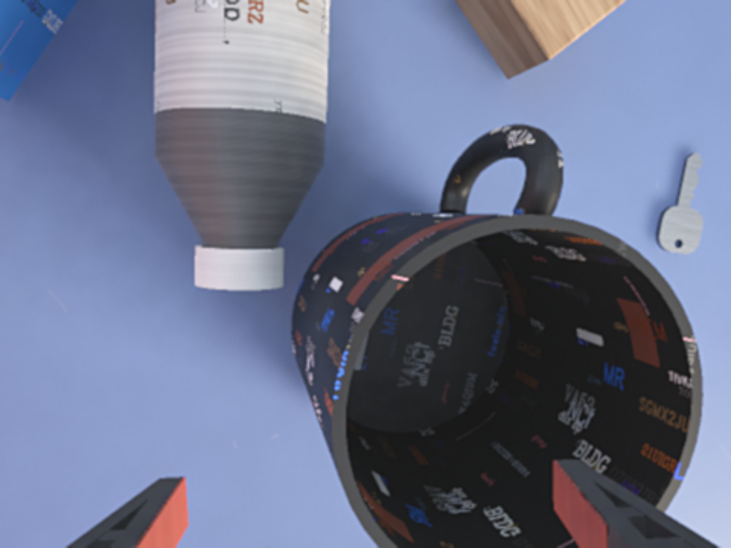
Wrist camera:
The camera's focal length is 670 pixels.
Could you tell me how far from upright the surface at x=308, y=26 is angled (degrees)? 45
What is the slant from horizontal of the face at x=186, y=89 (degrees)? 37
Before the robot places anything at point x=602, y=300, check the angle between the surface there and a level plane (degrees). 90
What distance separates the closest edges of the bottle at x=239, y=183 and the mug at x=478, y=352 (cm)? 1
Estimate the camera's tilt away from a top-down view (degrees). 12
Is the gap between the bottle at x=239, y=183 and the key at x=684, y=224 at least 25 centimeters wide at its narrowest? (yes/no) no
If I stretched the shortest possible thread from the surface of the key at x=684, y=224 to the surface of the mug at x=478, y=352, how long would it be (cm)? 7
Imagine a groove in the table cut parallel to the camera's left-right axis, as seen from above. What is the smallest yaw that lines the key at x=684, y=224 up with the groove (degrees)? 79
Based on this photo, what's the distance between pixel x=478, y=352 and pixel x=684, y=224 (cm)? 11
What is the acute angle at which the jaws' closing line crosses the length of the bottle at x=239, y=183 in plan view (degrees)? 86
